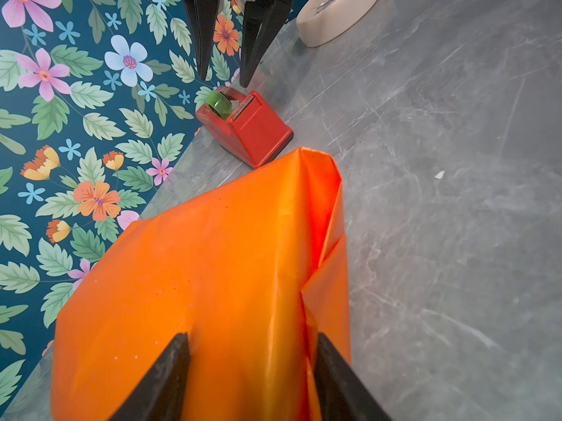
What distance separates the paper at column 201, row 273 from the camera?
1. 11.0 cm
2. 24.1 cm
1. 11.0 cm
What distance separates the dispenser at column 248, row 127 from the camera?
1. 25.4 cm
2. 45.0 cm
1. 25.4 cm
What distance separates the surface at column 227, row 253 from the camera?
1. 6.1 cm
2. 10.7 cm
2. 10.7 cm
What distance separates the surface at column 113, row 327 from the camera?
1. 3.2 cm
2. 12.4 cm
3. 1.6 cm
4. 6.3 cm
2. 12.4 cm
